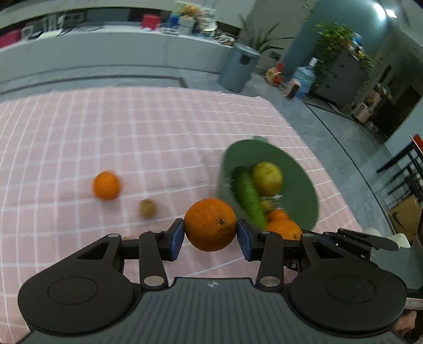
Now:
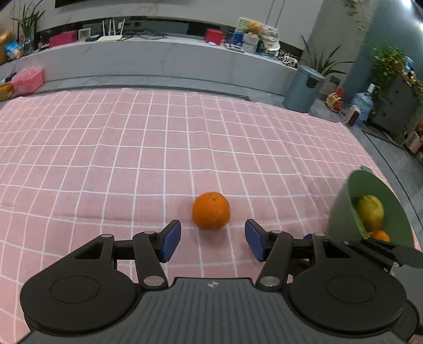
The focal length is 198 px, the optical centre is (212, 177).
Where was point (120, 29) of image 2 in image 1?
[60, 24]
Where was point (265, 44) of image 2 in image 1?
[200, 26]
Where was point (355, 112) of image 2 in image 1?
[295, 85]
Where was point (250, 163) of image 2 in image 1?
[150, 144]
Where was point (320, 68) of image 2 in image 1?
[258, 45]
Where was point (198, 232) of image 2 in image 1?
[99, 204]
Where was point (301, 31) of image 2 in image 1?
[239, 10]
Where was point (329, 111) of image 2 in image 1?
[268, 85]
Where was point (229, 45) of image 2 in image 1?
[165, 29]
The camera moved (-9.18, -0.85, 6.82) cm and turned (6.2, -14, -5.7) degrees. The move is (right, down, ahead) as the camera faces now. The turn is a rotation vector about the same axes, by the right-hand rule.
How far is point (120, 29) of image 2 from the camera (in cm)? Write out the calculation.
Same point in image 1: (60, 24)
Lens distortion: too large to triangulate
Estimated depth ≈ 116.0 cm
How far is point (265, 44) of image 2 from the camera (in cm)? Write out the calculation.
Same point in image 1: (200, 26)
Lens distortion: too large to triangulate
Estimated depth ≈ 144.8 cm
